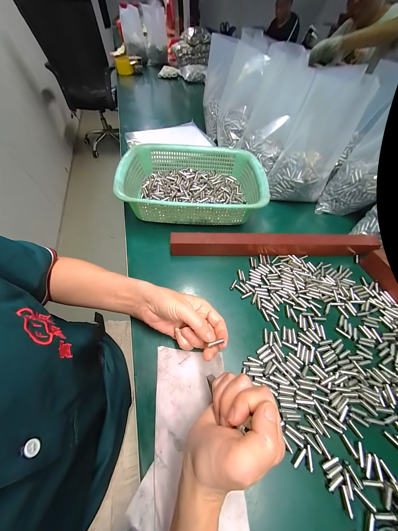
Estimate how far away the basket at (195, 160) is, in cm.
39.3
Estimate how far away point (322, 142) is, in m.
0.320
